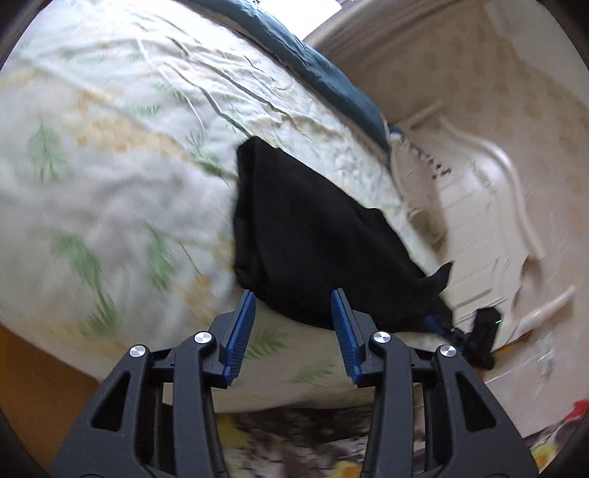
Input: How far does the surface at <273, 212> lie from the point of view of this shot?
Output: Roughly 0.177 meters.
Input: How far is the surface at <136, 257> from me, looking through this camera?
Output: Roughly 0.100 meters.
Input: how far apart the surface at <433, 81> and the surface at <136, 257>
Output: Roughly 1.945 meters.
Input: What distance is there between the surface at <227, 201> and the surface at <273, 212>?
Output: Roughly 0.037 meters.
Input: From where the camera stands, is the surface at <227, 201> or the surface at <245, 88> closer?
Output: The surface at <227, 201>.
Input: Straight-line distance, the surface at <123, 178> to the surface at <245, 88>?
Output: Roughly 0.268 meters.
